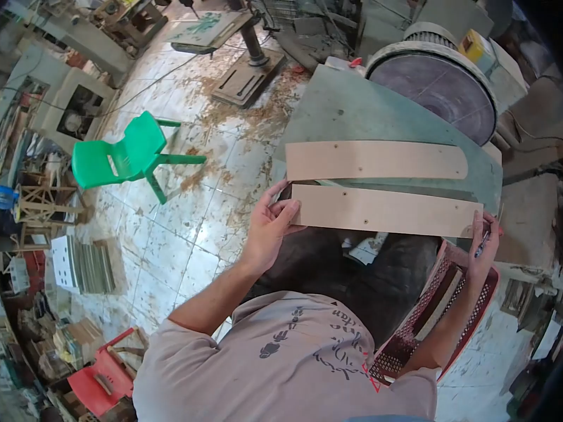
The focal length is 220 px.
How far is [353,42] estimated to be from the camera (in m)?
0.890

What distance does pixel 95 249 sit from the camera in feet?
3.266

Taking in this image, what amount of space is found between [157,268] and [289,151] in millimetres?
1071

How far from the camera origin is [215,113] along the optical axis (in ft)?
3.522

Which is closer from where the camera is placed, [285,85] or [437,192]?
[437,192]

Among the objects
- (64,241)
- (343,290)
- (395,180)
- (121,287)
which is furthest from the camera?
(121,287)

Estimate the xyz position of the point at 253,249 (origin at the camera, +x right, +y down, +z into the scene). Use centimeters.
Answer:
(-4.2, 5.8, 32.0)

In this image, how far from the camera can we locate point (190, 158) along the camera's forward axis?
1.008 m

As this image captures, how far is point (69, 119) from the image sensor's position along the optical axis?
0.820m

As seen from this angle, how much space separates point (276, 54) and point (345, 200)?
113.6 cm

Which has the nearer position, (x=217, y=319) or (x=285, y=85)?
(x=217, y=319)

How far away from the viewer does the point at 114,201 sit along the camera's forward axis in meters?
1.141

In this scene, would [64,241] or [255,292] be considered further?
[64,241]

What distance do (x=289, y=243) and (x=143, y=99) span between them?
59.28 inches

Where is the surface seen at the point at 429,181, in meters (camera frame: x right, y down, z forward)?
(0.278, -0.056, 0.333)

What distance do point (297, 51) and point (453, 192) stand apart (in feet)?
3.822

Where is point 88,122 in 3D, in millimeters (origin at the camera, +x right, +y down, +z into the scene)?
(-1585, -773, 1149)

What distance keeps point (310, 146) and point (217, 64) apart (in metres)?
1.196

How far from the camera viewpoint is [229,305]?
33.0cm

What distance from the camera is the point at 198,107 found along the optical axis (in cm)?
110.1

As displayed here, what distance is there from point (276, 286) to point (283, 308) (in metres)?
0.071

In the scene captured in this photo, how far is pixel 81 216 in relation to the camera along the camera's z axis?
116.8 cm

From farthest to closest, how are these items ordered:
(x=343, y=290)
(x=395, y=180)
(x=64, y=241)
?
(x=64, y=241) > (x=343, y=290) > (x=395, y=180)
